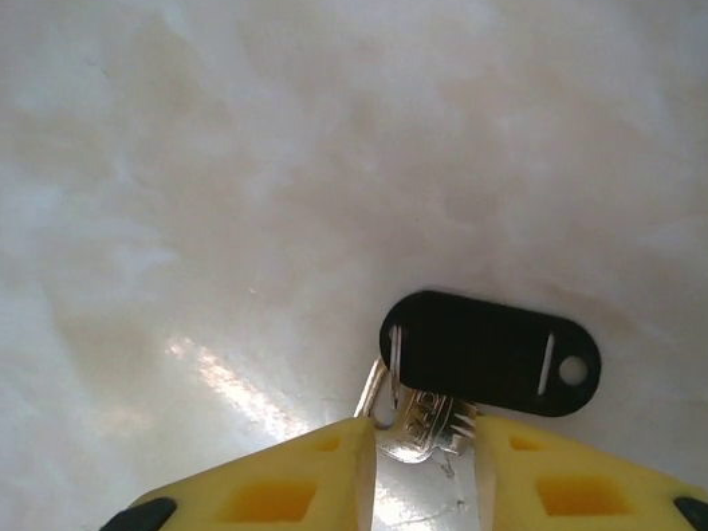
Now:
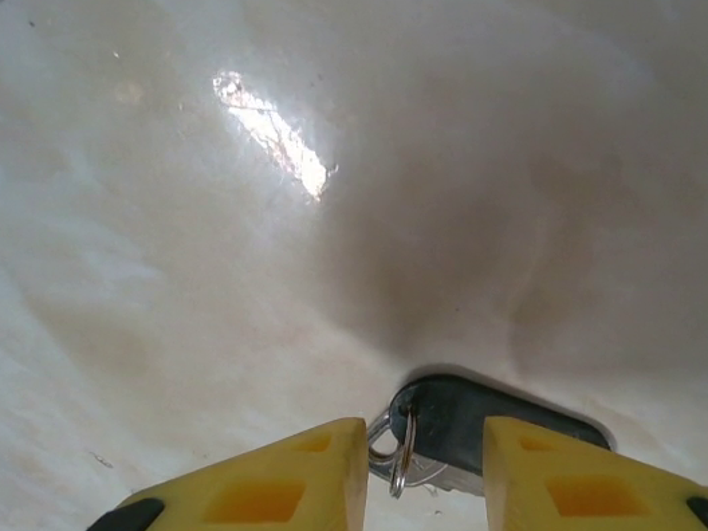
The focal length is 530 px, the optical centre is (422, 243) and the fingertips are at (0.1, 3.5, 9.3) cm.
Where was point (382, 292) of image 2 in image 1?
[357, 220]
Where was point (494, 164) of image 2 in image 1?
[414, 90]
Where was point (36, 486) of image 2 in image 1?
out of view
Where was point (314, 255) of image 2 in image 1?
[298, 198]
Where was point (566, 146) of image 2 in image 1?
[457, 65]
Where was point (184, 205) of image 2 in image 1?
[199, 183]
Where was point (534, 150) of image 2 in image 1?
[437, 74]
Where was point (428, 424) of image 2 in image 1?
[412, 344]
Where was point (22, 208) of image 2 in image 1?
[69, 221]
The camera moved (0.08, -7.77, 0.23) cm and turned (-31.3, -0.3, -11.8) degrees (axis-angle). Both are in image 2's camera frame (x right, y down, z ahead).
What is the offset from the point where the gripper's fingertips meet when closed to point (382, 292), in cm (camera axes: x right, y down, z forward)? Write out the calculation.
Same point in image 1: (357, 220)
Lens distortion: small
Without the rotation = (357, 220) rotated by (31.3, 0.3, 11.8) degrees = (389, -126)
Disparity in y = -126 - 292 = -418 px
Pixels from centre = -126 - 243 = -369 px
Depth = (focal length * move down - pixels from centre * move ahead) / disparity = (530 * (-7.77) - (-369) * 0.23) / (-418) = (-4118.1 - (-84.87)) / (-418) = -4033.23 / (-418) = 9.6 cm
Right of the camera = (x - centre x) * depth / focal length = (382 - 422) * 9.6 / 530 = -0.7 cm
Down from the camera = (y - centre y) * depth / focal length = (292 - 243) * 9.6 / 530 = 0.9 cm
Offset = (right, down, depth) - fingertips = (-0.7, 0.9, 9.6) - (0.1, 3.5, 9.3) = (-0.8, -2.6, 0.3) cm
Would the fingertips close on that exact spot? no
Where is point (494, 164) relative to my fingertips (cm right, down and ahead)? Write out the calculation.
Same point in image 1: (414, 90)
Lens distortion: small
Without the rotation = (414, 90) rotated by (31.3, 0.3, 11.8) degrees = (498, -328)
Disparity in y = -328 - 164 = -492 px
Pixels from centre = -328 - 243 = -571 px
Depth = (focal length * move down - pixels from centre * move ahead) / disparity = (530 * (-7.77) - (-571) * 0.23) / (-492) = (-4118.1 - (-131.33)) / (-492) = -3986.77 / (-492) = 8.1 cm
Right of the camera = (x - centre x) * depth / focal length = (494 - 422) * 8.1 / 530 = 1.1 cm
Down from the camera = (y - centre y) * depth / focal length = (164 - 243) * 8.1 / 530 = -1.2 cm
Offset = (right, down, depth) - fingertips = (1.1, -1.2, 8.1) - (0.1, 3.5, 9.3) = (1.0, -4.7, -1.2) cm
Would the fingertips close on that exact spot? no
